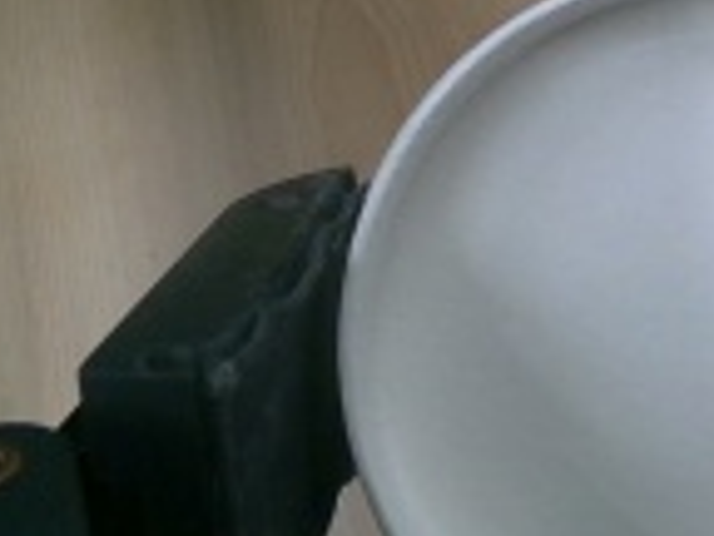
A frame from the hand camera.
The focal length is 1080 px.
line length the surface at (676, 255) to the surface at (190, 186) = 226 millimetres.
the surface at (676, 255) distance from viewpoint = 84 millimetres.
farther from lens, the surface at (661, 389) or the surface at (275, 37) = The surface at (275, 37).
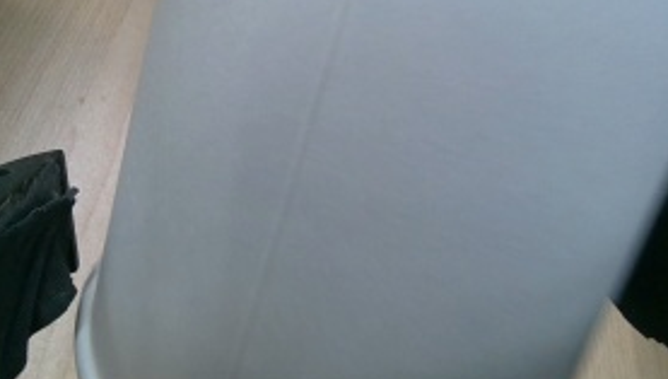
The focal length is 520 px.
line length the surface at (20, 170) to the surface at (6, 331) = 23 millimetres.
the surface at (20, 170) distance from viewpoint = 73 millimetres.
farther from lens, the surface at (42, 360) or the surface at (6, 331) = The surface at (42, 360).
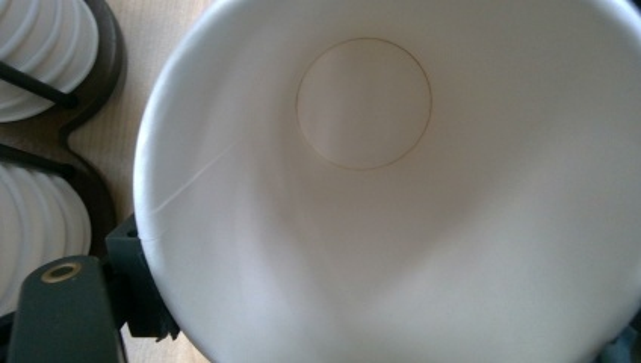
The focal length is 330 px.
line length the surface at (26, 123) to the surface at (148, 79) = 64 millimetres.
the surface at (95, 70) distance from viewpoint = 177 millimetres.
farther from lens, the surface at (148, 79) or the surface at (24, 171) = The surface at (148, 79).
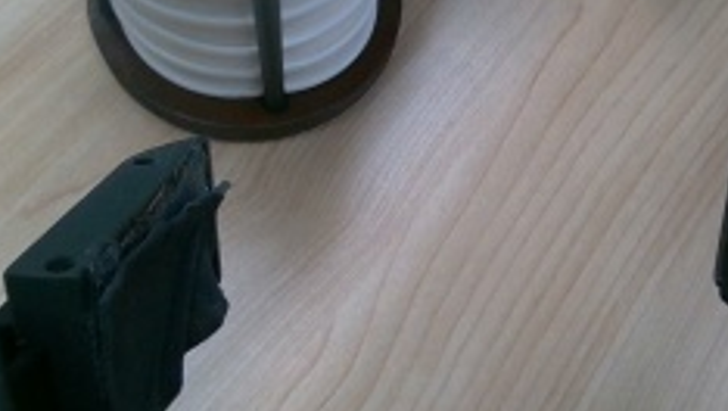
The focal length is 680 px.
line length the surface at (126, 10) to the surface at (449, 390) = 145 millimetres.
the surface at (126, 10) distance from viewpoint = 191 millimetres.
